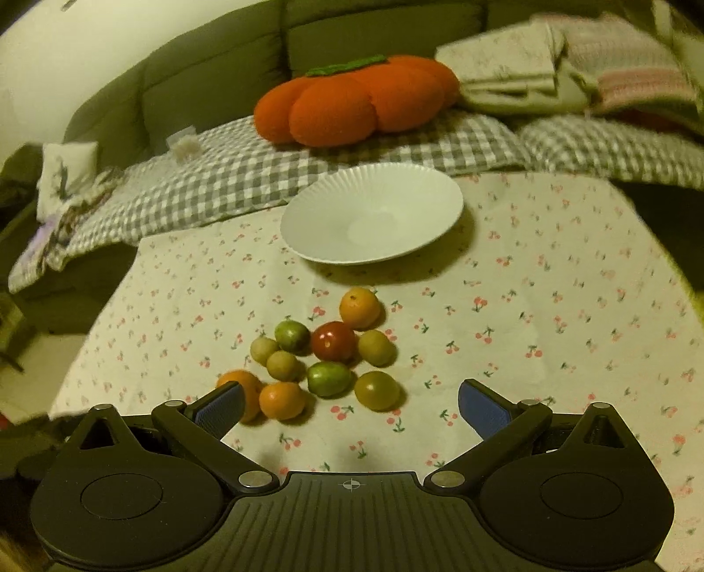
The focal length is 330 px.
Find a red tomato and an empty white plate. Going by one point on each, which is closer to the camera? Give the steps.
Red tomato: pixel (333, 341), depth ≈ 25.4 cm
Empty white plate: pixel (372, 214), depth ≈ 40.9 cm
Comparison: 25.4 < 40.9
Answer: red tomato
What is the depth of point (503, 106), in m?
0.489
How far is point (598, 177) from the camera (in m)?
0.350
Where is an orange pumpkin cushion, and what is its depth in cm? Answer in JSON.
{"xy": [357, 99], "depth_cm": 39.4}
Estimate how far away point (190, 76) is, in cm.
79.0
